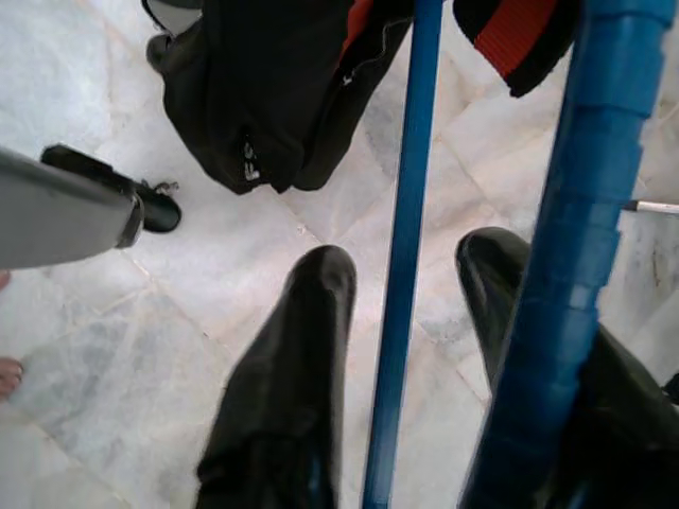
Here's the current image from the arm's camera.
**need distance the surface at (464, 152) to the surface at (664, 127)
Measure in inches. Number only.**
19.1

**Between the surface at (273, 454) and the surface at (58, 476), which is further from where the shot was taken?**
surface at (58, 476)

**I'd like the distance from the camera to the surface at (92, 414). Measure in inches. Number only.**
28.1

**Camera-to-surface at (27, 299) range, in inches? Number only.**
26.6

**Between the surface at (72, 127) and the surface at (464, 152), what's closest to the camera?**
surface at (72, 127)

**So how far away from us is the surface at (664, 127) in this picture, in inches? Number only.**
36.4

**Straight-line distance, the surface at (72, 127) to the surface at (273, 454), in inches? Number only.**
29.8

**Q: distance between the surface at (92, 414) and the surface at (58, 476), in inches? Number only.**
4.7

